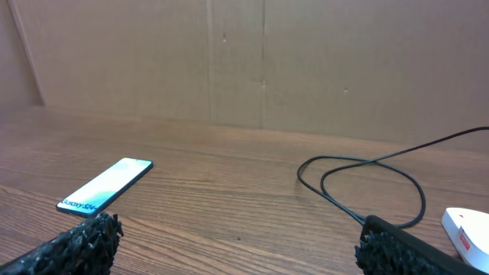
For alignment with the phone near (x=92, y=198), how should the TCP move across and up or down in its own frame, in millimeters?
left: 244, down: 186
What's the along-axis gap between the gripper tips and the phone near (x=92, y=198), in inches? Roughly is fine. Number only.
10
